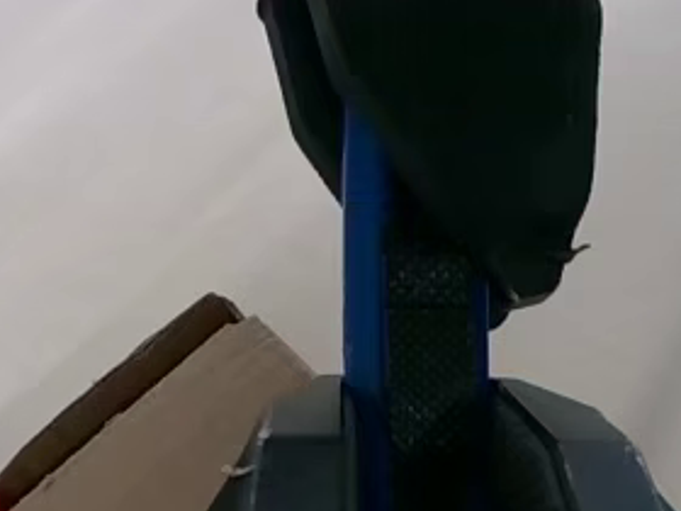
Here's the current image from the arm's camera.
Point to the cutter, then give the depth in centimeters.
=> (395, 373), 9.4 centimeters
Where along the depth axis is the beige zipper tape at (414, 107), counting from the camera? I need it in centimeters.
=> Not in view
